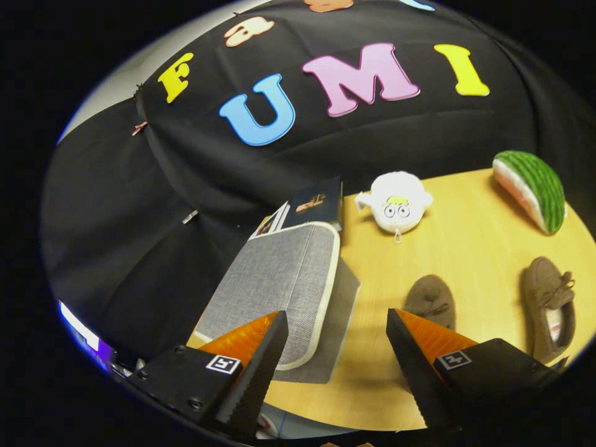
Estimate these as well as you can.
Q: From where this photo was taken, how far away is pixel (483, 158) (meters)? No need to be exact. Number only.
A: 0.54
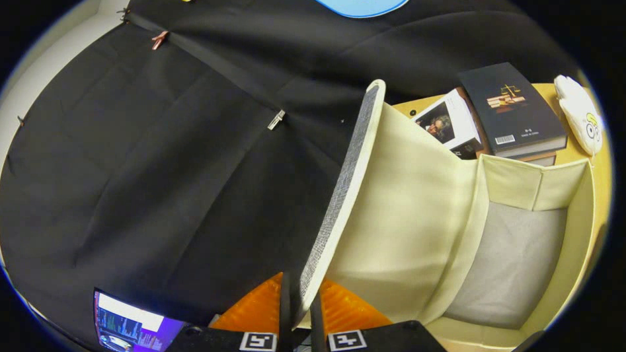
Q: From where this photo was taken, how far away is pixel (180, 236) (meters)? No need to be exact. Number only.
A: 0.64
